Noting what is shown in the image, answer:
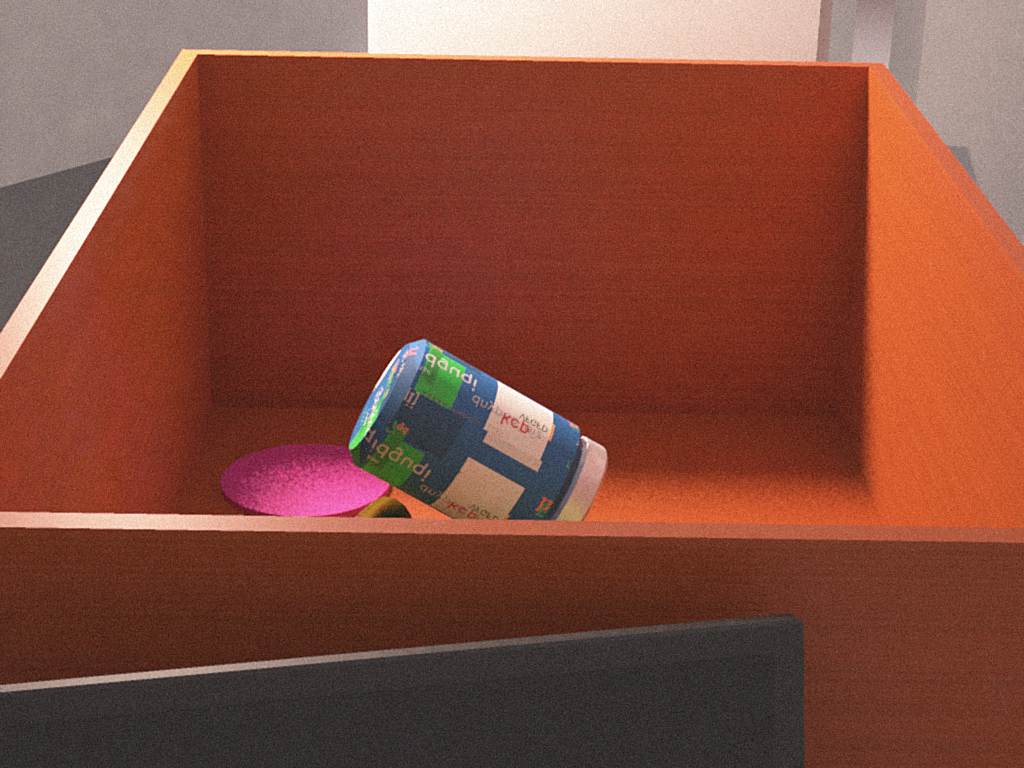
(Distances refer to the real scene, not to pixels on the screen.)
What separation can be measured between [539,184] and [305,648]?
0.597 m

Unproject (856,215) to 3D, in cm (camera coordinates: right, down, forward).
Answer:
(20.1, -9.8, 115.2)

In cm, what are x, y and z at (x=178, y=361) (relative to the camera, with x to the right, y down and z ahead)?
(-18.0, -1.2, 106.6)

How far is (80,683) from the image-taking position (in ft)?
1.679

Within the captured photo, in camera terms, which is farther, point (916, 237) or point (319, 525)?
point (916, 237)

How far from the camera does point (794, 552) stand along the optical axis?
22.69 inches

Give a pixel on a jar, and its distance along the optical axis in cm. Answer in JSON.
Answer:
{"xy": [473, 443], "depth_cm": 97.2}

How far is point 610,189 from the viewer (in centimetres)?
114.8

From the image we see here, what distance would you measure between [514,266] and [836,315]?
0.639 feet

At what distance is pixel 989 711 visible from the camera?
59.8cm

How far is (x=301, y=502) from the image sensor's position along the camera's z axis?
1.071 metres

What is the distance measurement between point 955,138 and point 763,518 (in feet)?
6.382

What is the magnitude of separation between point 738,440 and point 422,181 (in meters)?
0.241

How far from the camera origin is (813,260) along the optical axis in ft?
3.825

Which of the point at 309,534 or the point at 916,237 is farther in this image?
the point at 916,237

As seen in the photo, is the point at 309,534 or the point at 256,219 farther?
the point at 256,219

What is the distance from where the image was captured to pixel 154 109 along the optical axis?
100.3 cm

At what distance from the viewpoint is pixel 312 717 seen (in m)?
0.524
